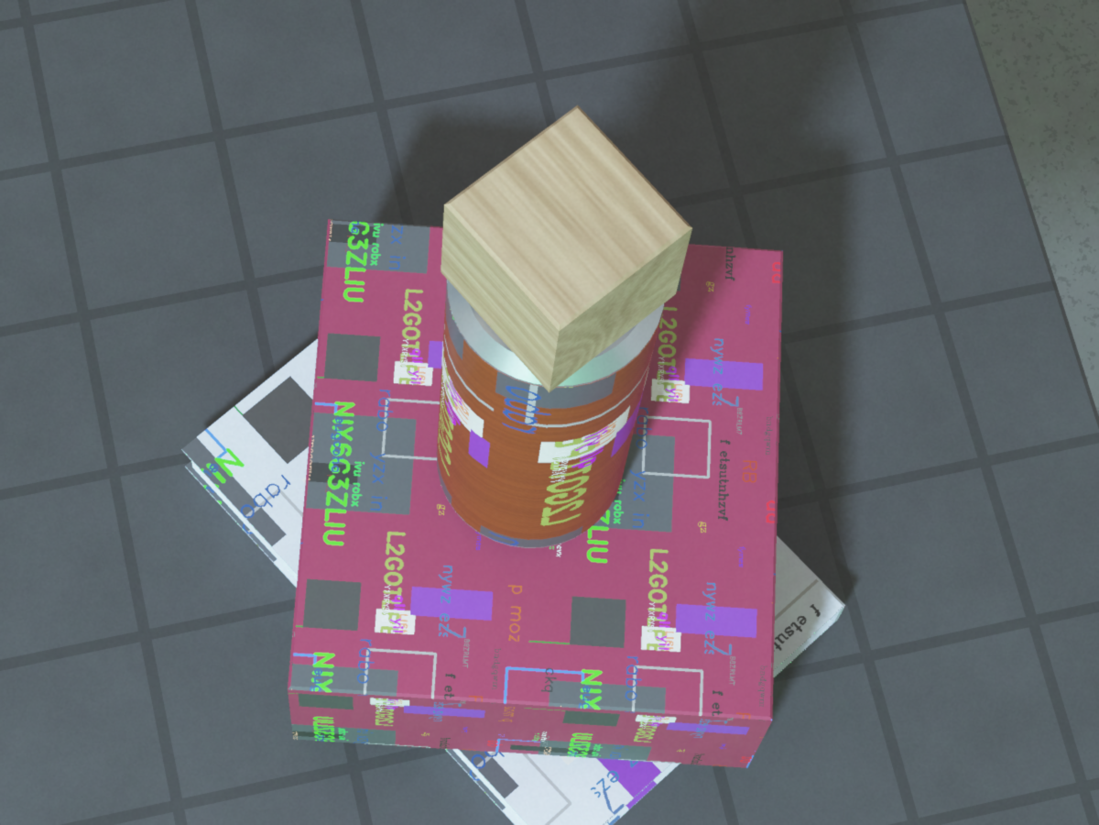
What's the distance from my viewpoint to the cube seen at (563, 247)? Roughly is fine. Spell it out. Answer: sixty-three centimetres
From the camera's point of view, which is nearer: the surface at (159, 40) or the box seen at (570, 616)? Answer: the box seen at (570, 616)
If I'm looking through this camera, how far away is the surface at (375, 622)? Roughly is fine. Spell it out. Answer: seventy-eight centimetres
